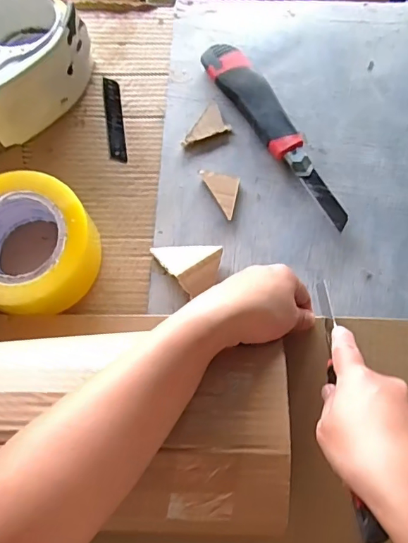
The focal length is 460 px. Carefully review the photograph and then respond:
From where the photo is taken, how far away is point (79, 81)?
0.503 meters

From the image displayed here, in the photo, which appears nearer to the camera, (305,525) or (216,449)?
(216,449)

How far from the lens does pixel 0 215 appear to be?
45.4 cm

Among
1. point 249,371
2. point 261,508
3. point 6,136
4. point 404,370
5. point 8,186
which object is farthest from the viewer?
point 6,136

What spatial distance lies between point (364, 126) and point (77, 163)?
0.946ft

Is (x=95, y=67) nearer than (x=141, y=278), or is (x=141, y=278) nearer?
(x=141, y=278)

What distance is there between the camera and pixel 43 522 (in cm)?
20.4

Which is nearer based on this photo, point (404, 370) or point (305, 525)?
point (305, 525)

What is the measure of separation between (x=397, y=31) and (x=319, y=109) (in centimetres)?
12.1

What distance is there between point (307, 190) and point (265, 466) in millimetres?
271

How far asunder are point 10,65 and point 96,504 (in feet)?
1.277

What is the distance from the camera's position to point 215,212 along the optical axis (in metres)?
0.459

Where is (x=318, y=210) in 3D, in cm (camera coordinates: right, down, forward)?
(11.1, -5.6, 45.7)

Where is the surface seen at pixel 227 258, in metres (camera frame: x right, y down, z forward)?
(0.023, -0.010, 0.444)

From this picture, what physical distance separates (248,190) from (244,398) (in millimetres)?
230

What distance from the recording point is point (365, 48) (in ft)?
1.695

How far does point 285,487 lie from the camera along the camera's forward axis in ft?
0.923

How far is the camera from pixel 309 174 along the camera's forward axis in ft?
1.508

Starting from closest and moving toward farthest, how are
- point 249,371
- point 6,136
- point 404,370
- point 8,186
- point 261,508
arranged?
point 261,508
point 249,371
point 404,370
point 8,186
point 6,136

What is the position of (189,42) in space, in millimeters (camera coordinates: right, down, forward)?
(-13, -228, 521)

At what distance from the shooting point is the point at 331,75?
1.665ft

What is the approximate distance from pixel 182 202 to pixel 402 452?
313 mm

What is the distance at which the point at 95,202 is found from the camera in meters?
0.475
